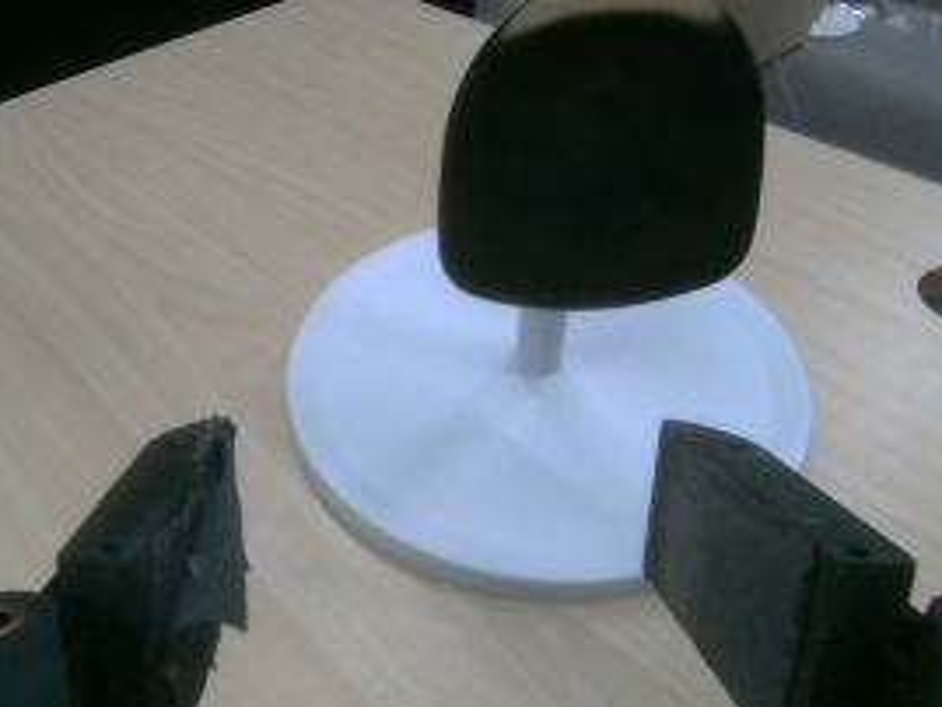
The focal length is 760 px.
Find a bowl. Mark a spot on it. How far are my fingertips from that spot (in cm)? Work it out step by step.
Where the fingertips would meet: pixel (433, 478), depth ≈ 11.2 cm
Bowl: pixel (600, 152), depth ≈ 17.7 cm
Forward = object depth − fingertip depth = 17.7 − 11.2 = 6.5 cm
Right of the fingertips ≈ 4.4 cm
Down from the fingertips ≈ -7.1 cm
Total distance = √(forward² + right² + down²) = √(6.5² + 4.4² + (-7.1)²) = 10.6 cm
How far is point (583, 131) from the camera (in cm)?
17.4
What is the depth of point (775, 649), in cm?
7.5
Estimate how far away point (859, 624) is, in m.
0.068
